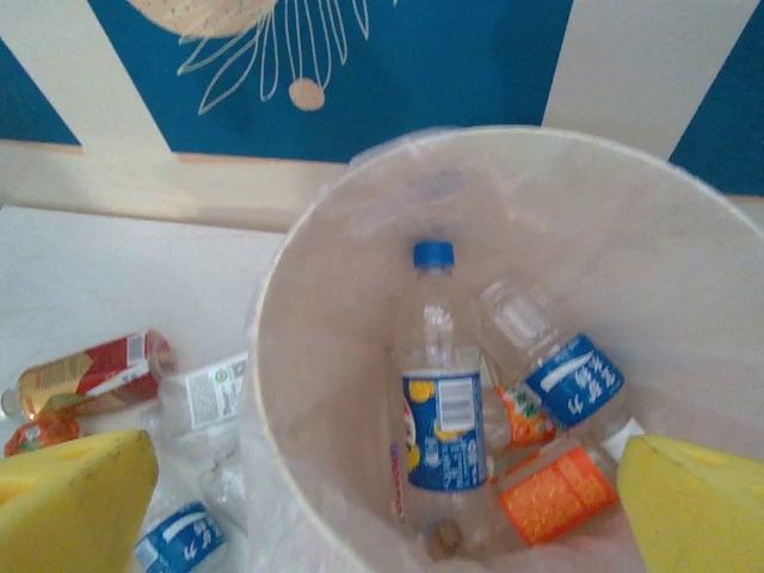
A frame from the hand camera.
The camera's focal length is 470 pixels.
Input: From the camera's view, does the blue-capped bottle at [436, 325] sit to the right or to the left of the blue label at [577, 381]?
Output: left
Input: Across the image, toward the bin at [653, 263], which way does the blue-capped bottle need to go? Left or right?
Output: right
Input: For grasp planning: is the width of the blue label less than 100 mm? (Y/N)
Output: Y
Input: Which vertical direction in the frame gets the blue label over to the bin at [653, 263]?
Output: up
